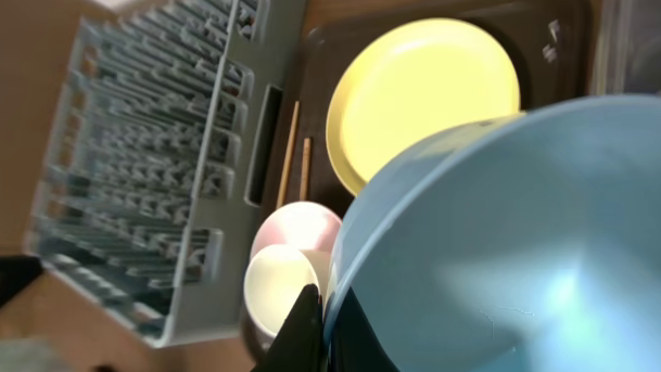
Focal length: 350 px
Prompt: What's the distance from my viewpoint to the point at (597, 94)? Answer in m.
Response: ~0.261 m.

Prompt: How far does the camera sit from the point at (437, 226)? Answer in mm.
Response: ~144 mm.

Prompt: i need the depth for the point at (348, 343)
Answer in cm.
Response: ~6.7 cm.

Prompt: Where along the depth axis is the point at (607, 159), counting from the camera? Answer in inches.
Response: ~4.9 in.

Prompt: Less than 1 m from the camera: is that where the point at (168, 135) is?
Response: Yes.

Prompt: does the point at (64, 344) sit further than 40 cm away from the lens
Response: Yes.

